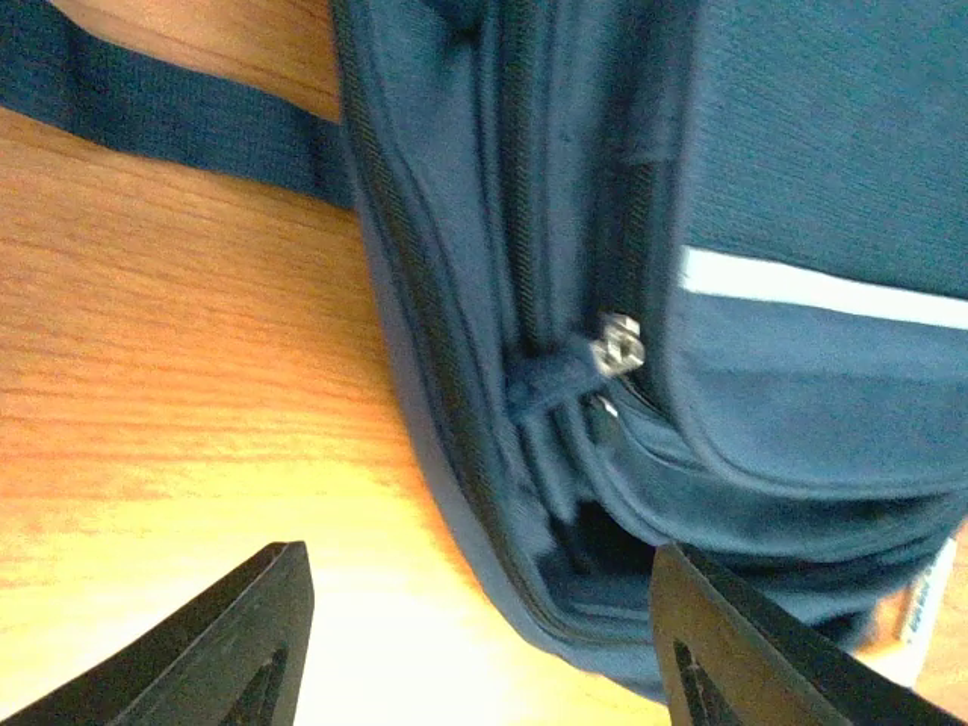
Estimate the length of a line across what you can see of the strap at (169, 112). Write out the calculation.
Physical size ≈ 2.3 cm
Edges: (153, 156), (187, 69)
Apparent size = √((187 - 153)² + (156 - 69)²) = 93 px
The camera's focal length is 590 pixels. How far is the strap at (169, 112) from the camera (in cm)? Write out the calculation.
Distance = focal length · physical size / apparent size = 590 · 2.3 / 93 = 14.6 cm
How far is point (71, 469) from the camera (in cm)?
13.4
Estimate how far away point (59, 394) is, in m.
0.132
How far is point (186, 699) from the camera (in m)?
0.060
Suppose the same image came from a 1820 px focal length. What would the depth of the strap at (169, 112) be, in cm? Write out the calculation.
Distance = focal length · physical size / apparent size = 1820 · 2.3 / 93 = 45.0 cm
